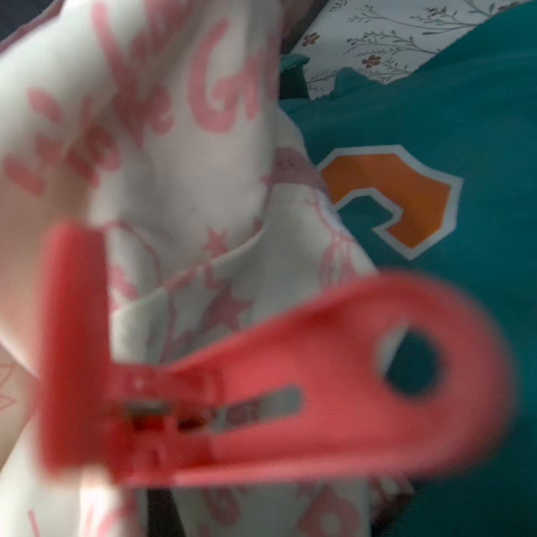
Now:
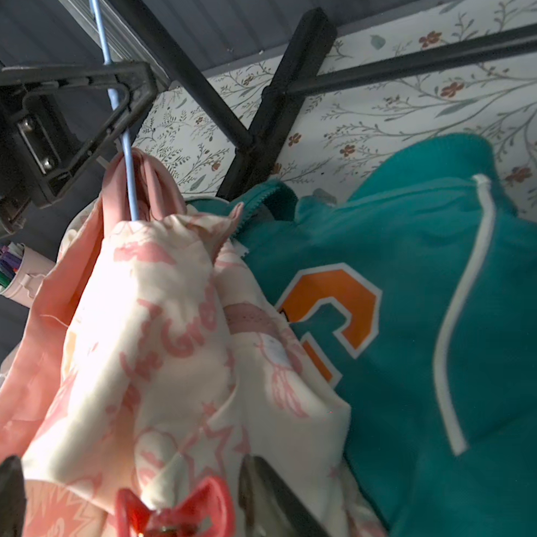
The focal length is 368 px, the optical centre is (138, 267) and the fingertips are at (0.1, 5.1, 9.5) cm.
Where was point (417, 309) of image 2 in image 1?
[524, 203]
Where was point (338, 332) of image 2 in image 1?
[381, 228]
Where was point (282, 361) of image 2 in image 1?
[342, 230]
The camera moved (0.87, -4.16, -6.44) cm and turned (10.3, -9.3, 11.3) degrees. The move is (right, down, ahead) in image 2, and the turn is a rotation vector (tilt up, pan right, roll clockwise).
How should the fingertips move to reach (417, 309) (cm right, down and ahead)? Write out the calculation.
Same point in image 1: (524, 203)
Lens distortion: small
With the camera's turn undone = (524, 203) rotated by (-10.3, 9.3, -11.3) degrees = (637, 170)
Parallax in x = 637 - 417 = 220 px
Pixels from centre = 637 - 138 = 499 px
Depth = (focal length * move right - pixels from centre * move ahead) / parallax = (368 * 0.87 - 499 * (-6.44)) / 220 = (320.16 - (-3213.56)) / 220 = 3533.72 / 220 = 16.1 cm
Right of the camera = (x - centre x) * depth / focal length = (417 - 138) * 16.1 / 368 = 12.2 cm
Down from the camera = (y - centre y) * depth / focal length = (309 - 267) * 16.1 / 368 = 1.8 cm
From the fingertips = (right, down, depth) - fingertips = (12.2, 1.8, 16.1) - (0.1, 5.1, 9.5) = (12.1, -3.3, 6.6) cm
Would the fingertips close on that exact spot? no
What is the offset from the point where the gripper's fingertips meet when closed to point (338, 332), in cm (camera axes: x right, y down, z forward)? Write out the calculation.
Same point in image 1: (381, 228)
Lens distortion: small
With the camera's turn undone = (381, 228) rotated by (-10.3, 9.3, -11.3) degrees = (465, 235)
Parallax in x = 465 - 338 = 127 px
Pixels from centre = 465 - 138 = 327 px
Depth = (focal length * move right - pixels from centre * move ahead) / parallax = (368 * 0.87 - 327 * (-6.44)) / 127 = (320.16 - (-2105.88)) / 127 = 2426.04 / 127 = 19.1 cm
Right of the camera ≈ 10.5 cm
Down from the camera ≈ 3.1 cm
From the fingertips = (right, down, depth) - fingertips = (10.5, 3.1, 19.1) - (0.1, 5.1, 9.5) = (10.4, -2.0, 9.6) cm
Would the fingertips close on that exact spot? no
